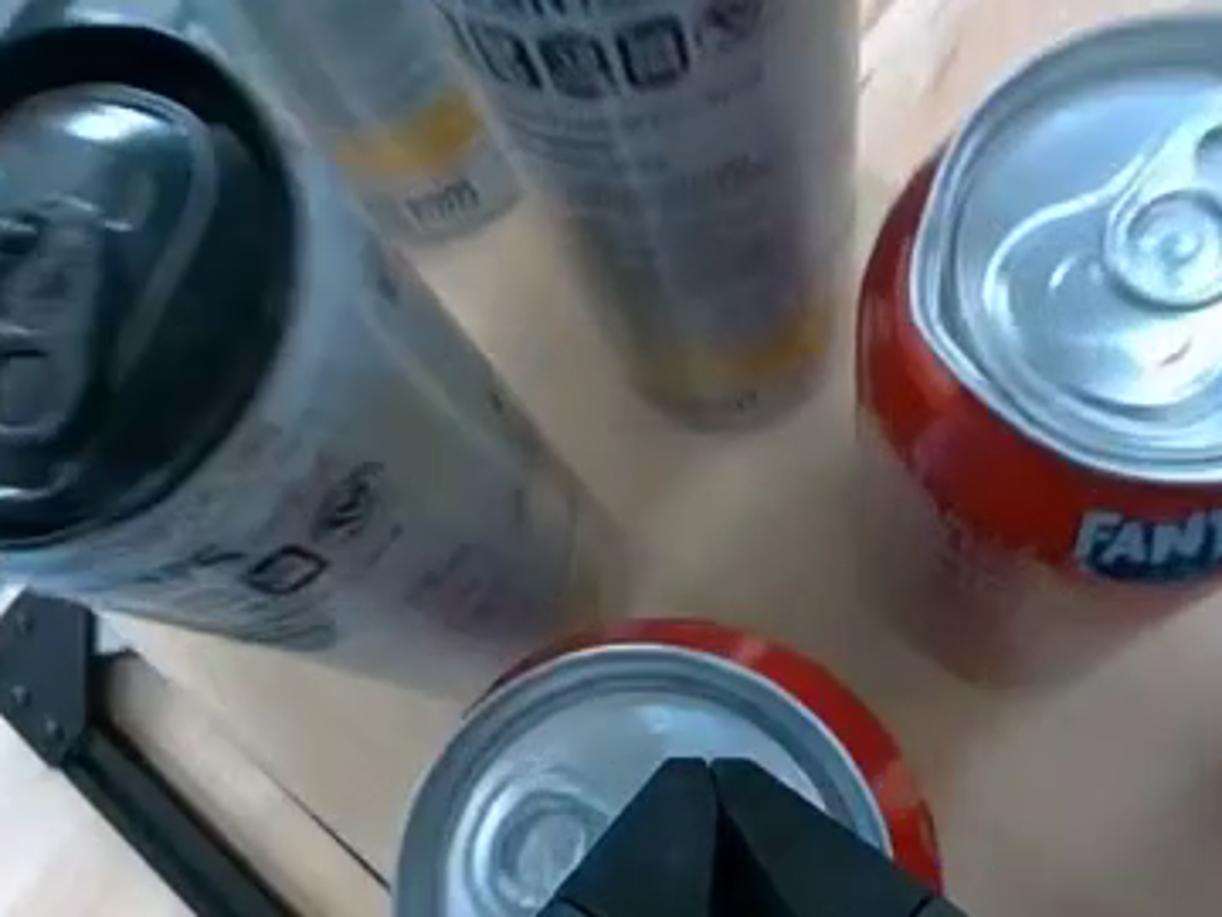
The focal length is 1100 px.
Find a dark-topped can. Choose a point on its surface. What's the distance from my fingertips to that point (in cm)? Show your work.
Where the fingertips would meet: pixel (717, 813), depth ≈ 11.0 cm
Dark-topped can: pixel (157, 395), depth ≈ 9.9 cm
Forward = object depth − fingertip depth = 9.9 − 11.0 = -1.1 cm
Right of the fingertips ≈ -5.1 cm
Down from the fingertips ≈ -3.9 cm
Total distance = √(forward² + right² + down²) = √((-1.1)² + (-5.1)² + (-3.9)²) = 6.5 cm
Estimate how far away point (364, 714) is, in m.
0.256
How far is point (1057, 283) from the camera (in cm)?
11.5
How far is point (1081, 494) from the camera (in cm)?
11.5
